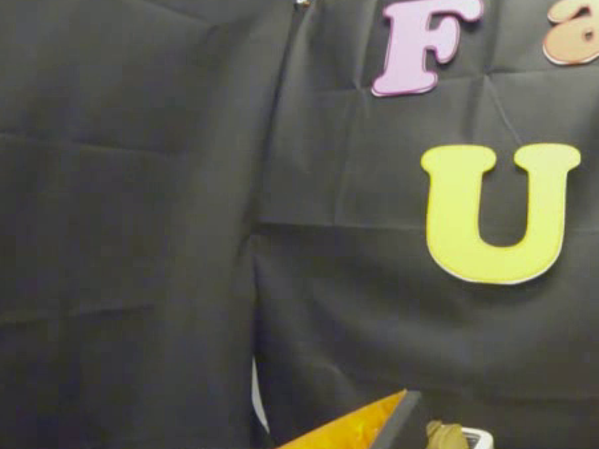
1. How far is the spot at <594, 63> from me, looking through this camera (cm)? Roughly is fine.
Approximately 67cm.
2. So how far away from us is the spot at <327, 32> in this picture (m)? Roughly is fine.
Estimated at 1.16m.
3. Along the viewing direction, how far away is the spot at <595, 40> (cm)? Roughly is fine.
Close to 67cm.
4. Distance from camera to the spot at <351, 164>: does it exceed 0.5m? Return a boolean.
True
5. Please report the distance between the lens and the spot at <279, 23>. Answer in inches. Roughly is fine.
48in or so.
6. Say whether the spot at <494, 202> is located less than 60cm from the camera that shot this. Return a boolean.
False
